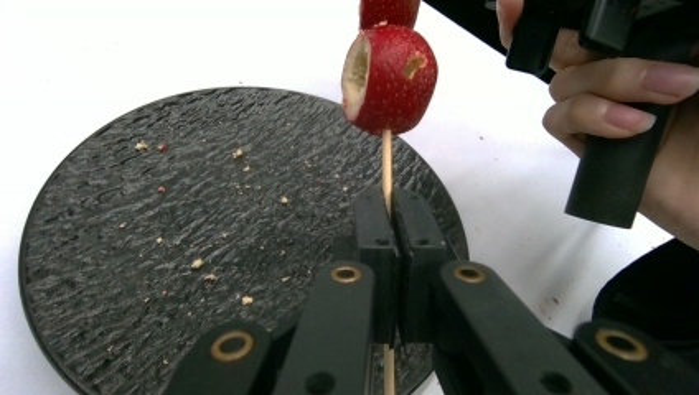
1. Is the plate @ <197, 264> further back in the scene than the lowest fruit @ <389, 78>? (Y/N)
Y
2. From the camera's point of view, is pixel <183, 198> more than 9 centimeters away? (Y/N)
Y
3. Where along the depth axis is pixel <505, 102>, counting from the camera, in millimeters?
374 millimeters
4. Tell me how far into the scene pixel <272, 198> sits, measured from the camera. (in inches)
8.0 inches
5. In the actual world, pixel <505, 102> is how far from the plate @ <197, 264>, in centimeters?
34.0 centimeters
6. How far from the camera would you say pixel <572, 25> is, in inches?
6.2 inches
